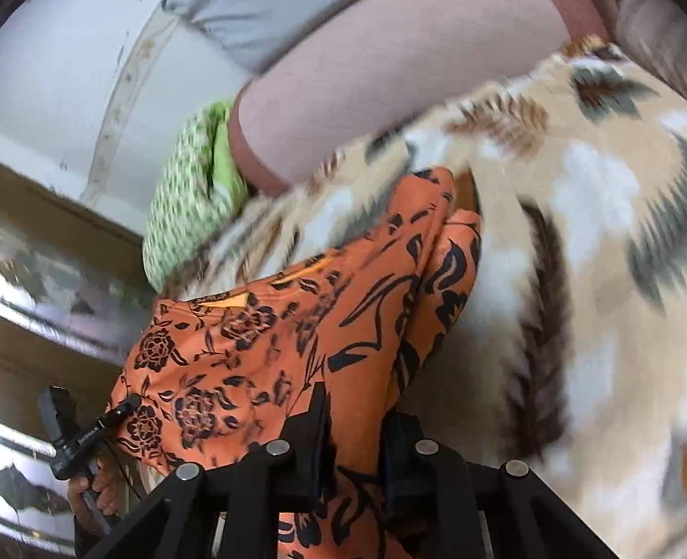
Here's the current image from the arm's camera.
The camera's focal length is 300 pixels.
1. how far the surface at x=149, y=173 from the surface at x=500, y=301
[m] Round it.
1.30 m
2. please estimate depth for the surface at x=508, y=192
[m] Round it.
0.22 m
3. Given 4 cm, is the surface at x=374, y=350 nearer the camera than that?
No
